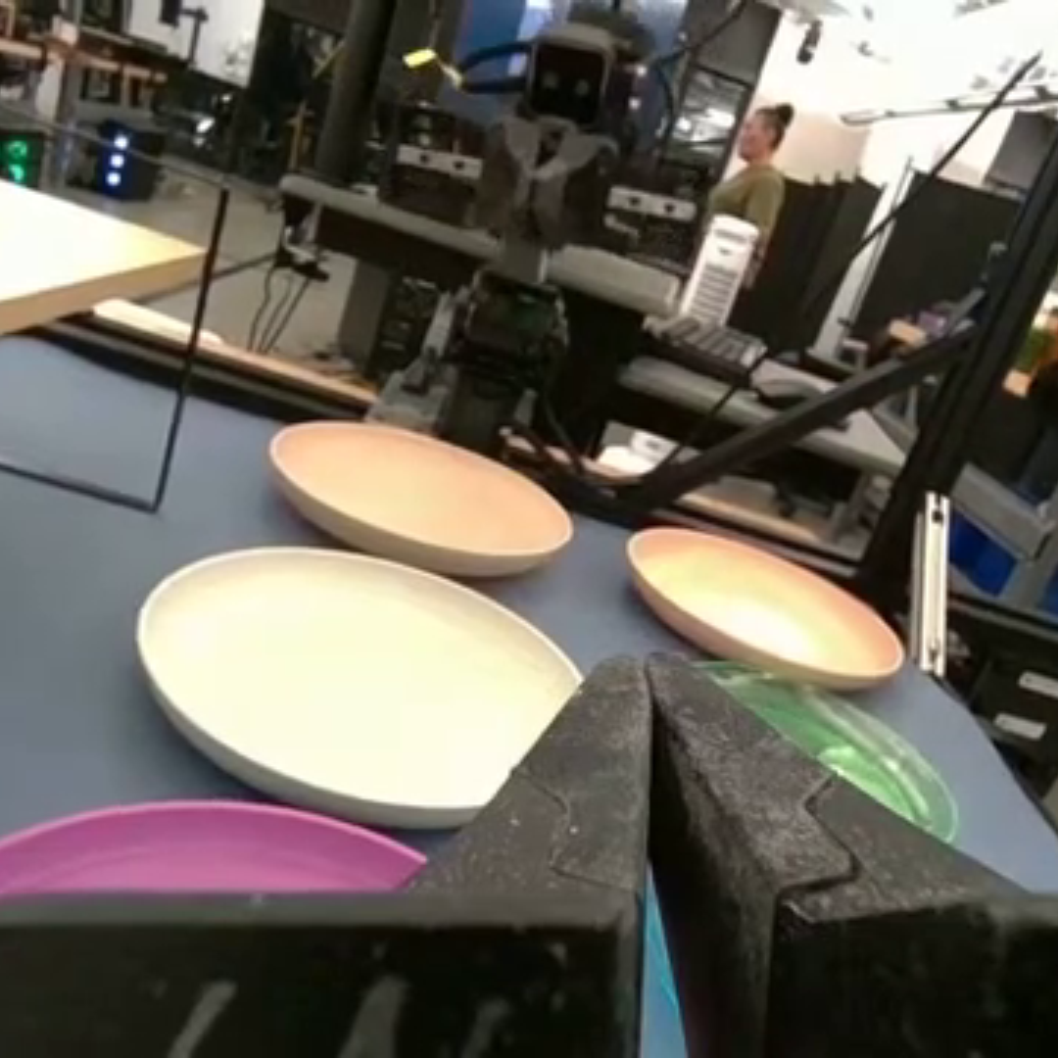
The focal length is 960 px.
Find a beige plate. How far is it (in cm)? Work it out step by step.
Location: (794, 603)
Endpoints: (629, 559), (897, 666)
Apparent span = sqrt((897 - 629)^2 + (666 - 559)^2) = 289 px
Real span ≈ 18.5 cm
Distance = focal length * real span / apparent span = 960 * 18.5 / 289 = 61.5 cm
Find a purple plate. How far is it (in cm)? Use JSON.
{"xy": [180, 847], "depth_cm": 27.3}
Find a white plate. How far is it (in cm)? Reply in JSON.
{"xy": [362, 689], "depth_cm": 40.1}
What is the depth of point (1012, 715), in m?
0.821
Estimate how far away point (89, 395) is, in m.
0.629
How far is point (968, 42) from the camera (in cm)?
445.6
